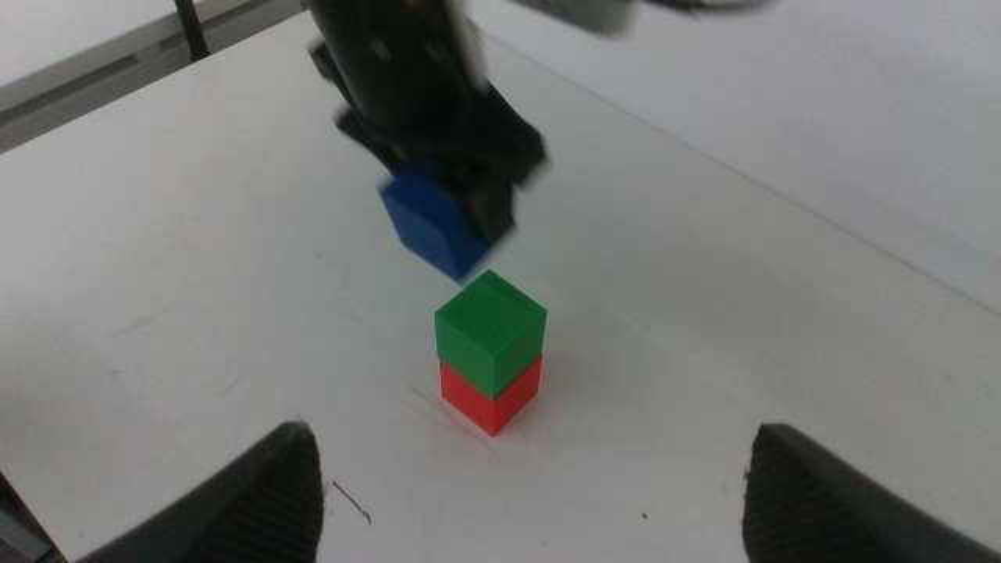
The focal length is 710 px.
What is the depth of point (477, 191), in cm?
32.6
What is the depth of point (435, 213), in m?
0.35
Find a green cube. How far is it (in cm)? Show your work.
Pixel: (491, 321)
Endpoints: (451, 301), (529, 364)
Apparent size = sqrt((529 - 451)^2 + (364 - 301)^2) = 100 px
Real size: about 6.6 cm
Depth = focal length * real size / apparent size = 710 * 6.6 / 100 = 46.9 cm
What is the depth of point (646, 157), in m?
0.68
